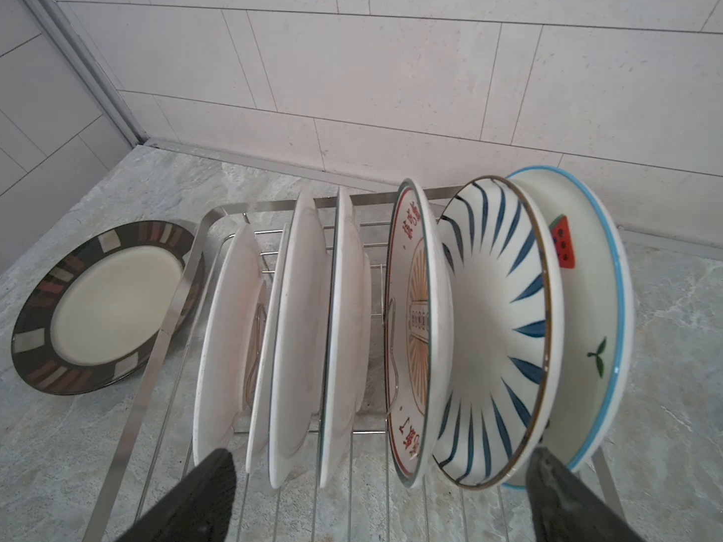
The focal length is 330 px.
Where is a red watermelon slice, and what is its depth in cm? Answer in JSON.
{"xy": [560, 225], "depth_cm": 21.1}
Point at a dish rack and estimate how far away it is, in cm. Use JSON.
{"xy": [330, 529], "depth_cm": 28.6}
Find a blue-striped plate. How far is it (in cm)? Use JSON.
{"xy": [493, 230], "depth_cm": 23.0}
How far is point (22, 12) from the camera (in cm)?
48.6
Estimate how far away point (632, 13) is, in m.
0.288
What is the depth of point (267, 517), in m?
0.296
